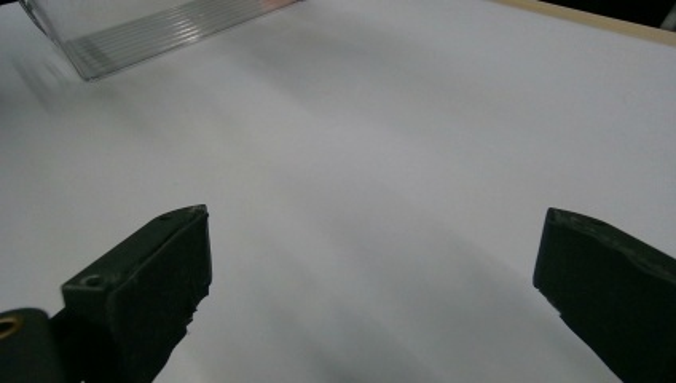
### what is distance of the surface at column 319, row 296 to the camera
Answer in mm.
Approx. 156 millimeters

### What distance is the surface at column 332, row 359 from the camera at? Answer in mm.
Approx. 138 millimeters

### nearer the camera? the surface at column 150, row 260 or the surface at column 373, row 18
The surface at column 150, row 260

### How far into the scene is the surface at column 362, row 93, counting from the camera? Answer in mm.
Approx. 262 millimeters

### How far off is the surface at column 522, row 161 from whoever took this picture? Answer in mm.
Approx. 207 millimeters

